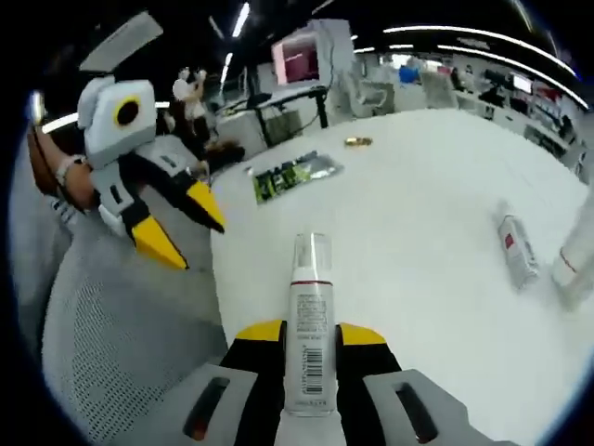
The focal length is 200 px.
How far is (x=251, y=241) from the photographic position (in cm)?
24.3

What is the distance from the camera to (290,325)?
0.10 meters

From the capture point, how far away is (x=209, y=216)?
146 mm

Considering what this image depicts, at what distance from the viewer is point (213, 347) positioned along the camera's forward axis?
0.15 meters

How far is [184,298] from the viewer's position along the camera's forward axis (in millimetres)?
192

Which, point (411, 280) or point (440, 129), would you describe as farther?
point (440, 129)

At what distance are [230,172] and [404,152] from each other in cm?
39.1

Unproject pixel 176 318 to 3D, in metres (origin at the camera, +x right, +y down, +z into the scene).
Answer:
(-0.150, 0.096, 0.169)

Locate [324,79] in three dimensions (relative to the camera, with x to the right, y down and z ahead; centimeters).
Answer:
(4.9, -51.2, 50.7)

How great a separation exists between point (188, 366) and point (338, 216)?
239mm

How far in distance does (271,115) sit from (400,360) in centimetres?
181.2

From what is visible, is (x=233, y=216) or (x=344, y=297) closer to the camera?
(x=344, y=297)

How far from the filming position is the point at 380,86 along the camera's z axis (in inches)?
84.37

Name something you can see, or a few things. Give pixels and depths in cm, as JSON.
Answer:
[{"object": "bottle", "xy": [311, 321], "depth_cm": 9.8}, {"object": "worktop", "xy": [427, 214], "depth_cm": 21.0}]

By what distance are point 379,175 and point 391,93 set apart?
2781 millimetres

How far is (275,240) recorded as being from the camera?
234mm

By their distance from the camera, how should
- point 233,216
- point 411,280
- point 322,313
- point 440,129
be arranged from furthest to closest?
1. point 440,129
2. point 233,216
3. point 411,280
4. point 322,313

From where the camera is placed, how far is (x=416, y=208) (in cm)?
22.0
